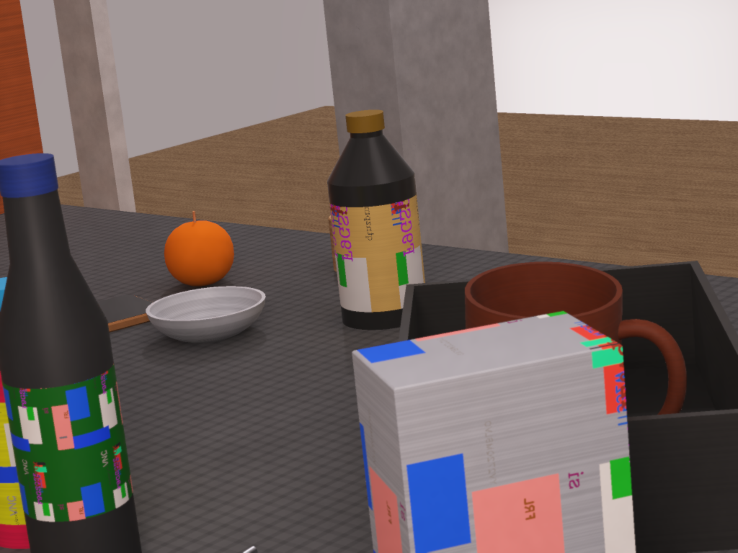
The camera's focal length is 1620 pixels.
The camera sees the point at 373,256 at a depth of 1.27 m.
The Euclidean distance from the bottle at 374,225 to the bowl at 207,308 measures 0.18 m.
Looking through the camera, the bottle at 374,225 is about 1.27 m away.
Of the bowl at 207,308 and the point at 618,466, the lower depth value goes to the point at 618,466.
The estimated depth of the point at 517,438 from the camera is 0.68 m.
